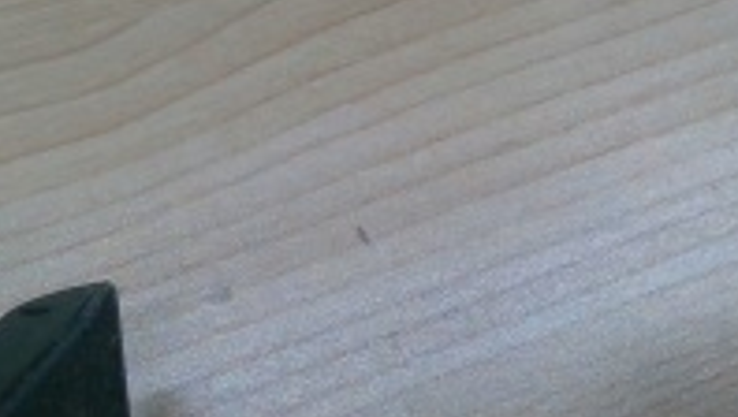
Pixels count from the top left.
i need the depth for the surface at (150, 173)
12.9 centimetres
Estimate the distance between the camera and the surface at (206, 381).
11.1 centimetres
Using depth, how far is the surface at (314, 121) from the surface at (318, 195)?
1.4 centimetres
